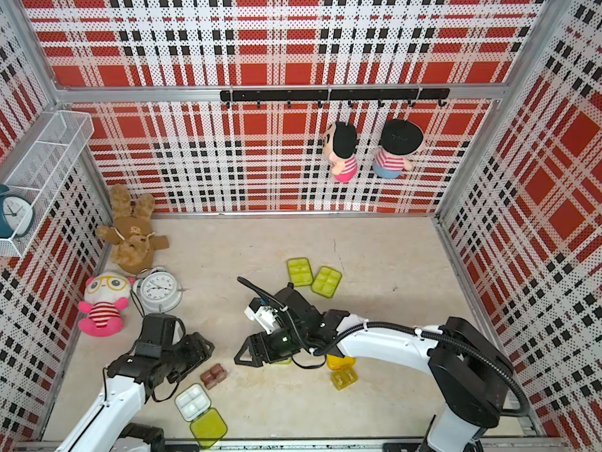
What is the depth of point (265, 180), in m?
1.193
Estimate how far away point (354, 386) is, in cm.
85.7
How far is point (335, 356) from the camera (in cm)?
63.4
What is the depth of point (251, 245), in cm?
115.7
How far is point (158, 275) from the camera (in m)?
1.020
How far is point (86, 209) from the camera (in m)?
1.100
